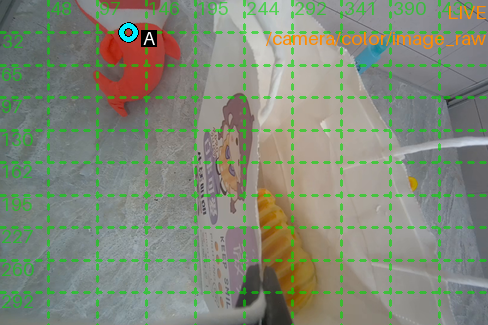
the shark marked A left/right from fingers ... left: 18.3 cm
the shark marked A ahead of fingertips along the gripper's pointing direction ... 28.0 cm
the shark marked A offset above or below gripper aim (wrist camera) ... up: 11.2 cm
